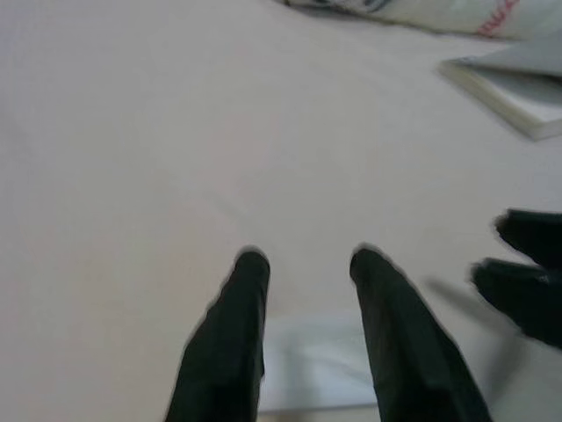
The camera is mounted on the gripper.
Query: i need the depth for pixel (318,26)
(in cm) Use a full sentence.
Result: In this image, the depth of pixel (318,26) is roughly 47.1 cm.
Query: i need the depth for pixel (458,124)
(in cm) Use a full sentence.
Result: In this image, the depth of pixel (458,124) is roughly 33.3 cm.
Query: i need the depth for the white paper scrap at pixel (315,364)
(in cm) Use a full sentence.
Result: In this image, the depth of the white paper scrap at pixel (315,364) is roughly 17.0 cm.
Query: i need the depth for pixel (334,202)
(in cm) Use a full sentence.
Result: In this image, the depth of pixel (334,202) is roughly 24.5 cm.
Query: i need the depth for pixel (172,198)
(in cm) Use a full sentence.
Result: In this image, the depth of pixel (172,198) is roughly 23.3 cm.
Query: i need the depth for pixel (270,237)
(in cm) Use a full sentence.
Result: In this image, the depth of pixel (270,237) is roughly 21.9 cm.
